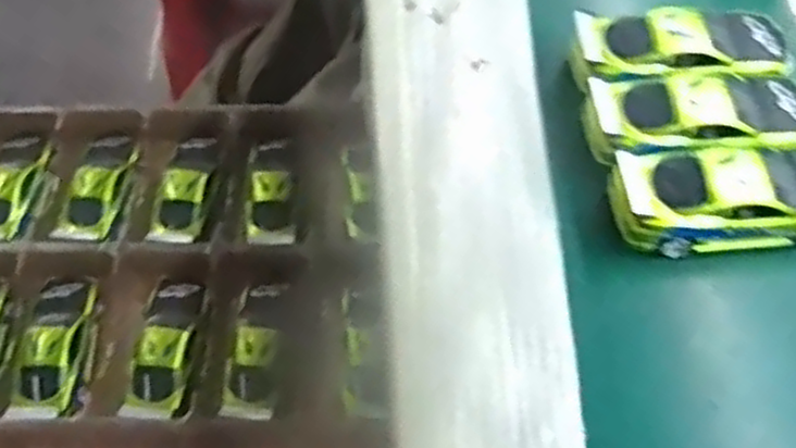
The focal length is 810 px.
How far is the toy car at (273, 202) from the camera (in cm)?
70.5
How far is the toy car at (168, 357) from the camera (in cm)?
64.8
